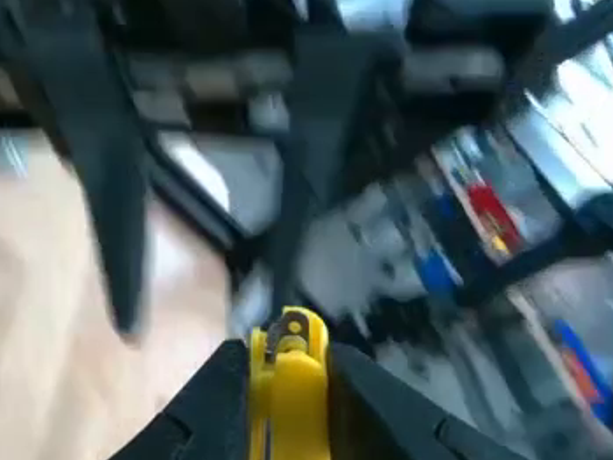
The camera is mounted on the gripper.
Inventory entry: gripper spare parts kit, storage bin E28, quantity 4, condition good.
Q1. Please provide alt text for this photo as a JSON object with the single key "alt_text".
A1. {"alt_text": "A yellow object near dark gripper parts, with a blurred, cluttered room behind."}

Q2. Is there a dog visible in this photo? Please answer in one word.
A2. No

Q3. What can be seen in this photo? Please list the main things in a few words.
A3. Dark gripper parts, a yellow object, a pale wooden-looking surface, blurred background items

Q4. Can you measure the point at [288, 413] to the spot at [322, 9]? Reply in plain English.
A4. I get 4.8 in.

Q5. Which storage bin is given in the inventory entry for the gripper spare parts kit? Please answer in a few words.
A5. Bin E28

